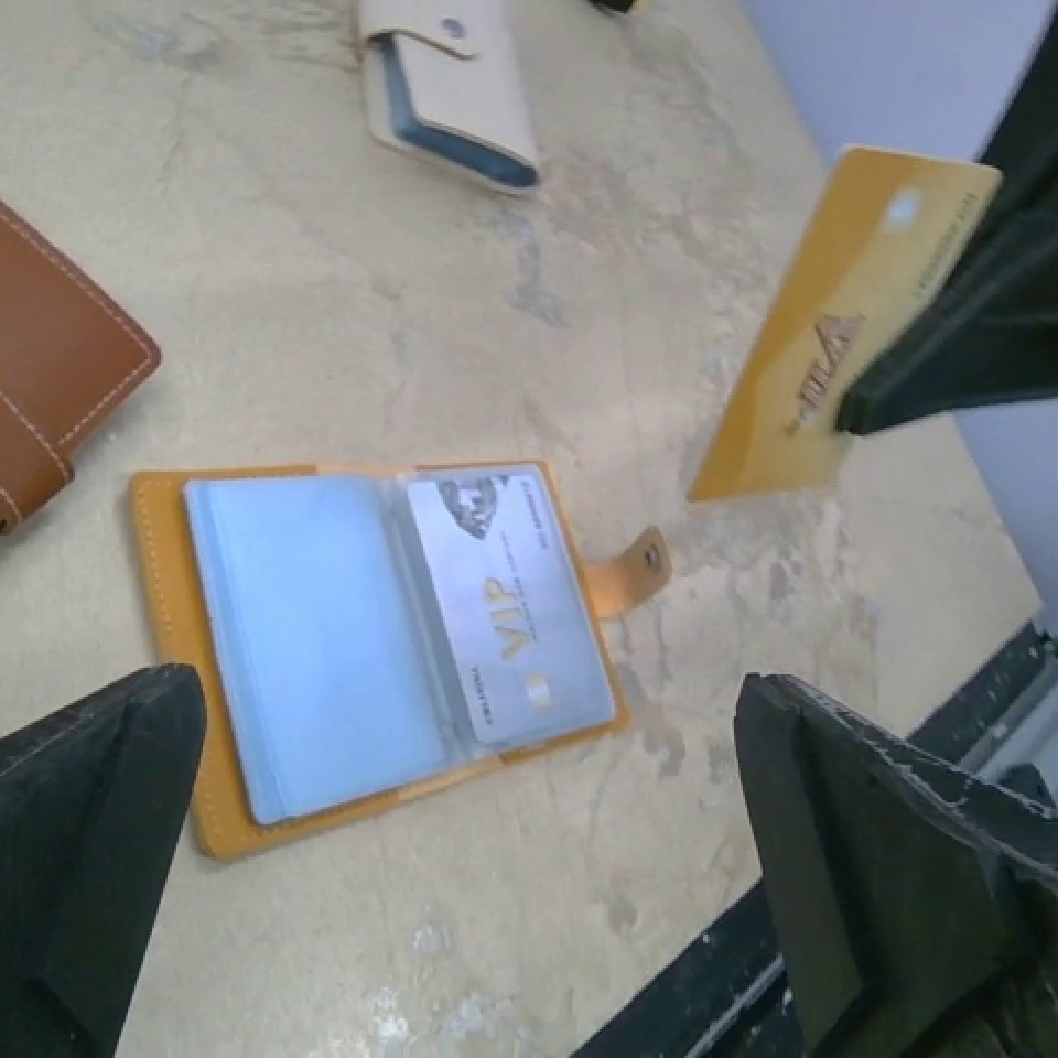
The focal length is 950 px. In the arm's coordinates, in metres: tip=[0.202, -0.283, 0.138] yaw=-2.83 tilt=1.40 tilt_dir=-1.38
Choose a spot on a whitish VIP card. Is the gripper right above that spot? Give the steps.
Whitish VIP card: pixel (505, 605)
Where the gripper would land: (180, 835)
Gap right in the picture ≈ 0.088 m
Gap up in the picture ≈ 0.083 m
Picture right, in the arm's axes = (cos(yaw), sin(yaw)) = (cos(-2.83), sin(-2.83)) = (-0.952, -0.307)
Picture up, in the arm's axes = (-sin(yaw), cos(yaw)) = (0.307, -0.952)
Move = gap right * picture right + gap up * picture up = 0.088 * (-0.952, -0.307) + 0.083 * (0.307, -0.952) = (-0.058, -0.106) m
Goal = tip + move = (0.202, -0.283) + (-0.058, -0.106) = (0.144, -0.389) m
Distance to move = sqrt((-0.058)^2 + (-0.106)^2) = 0.121 m
Lined up (within 0.02 m)? 0.121 >= 0.02, so no
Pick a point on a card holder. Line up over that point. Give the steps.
Card holder: pixel (384, 642)
Where the gripper would land: (180, 835)
Gap right in the picture ≈ 0.046 m
Gap up in the picture ≈ 0.060 m
Picture right, in the arm's axes = (cos(yaw), sin(yaw)) = (cos(-2.83), sin(-2.83)) = (-0.952, -0.307)
Picture up, in the arm's axes = (-sin(yaw), cos(yaw)) = (0.307, -0.952)
Move = gap right * picture right + gap up * picture up = 0.046 * (-0.952, -0.307) + 0.060 * (0.307, -0.952) = (-0.025, -0.071) m
Goal = tip + move = (0.202, -0.283) + (-0.025, -0.071) = (0.177, -0.354) m
Distance to move = sqrt((-0.025)^2 + (-0.071)^2) = 0.075 m
Lined up before the move (within 0.02 m)? 0.075 >= 0.02, so no
